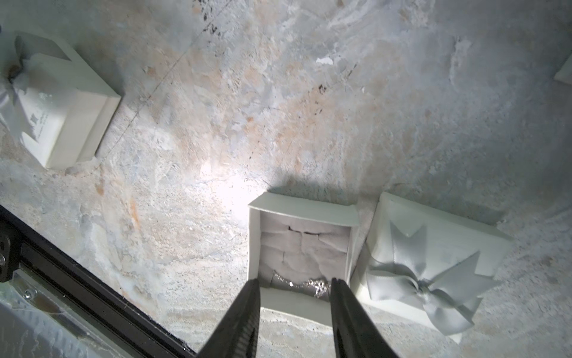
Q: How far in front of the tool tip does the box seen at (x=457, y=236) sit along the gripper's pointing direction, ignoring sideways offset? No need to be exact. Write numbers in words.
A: thirty-two millimetres
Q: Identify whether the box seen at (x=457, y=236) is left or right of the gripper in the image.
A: right
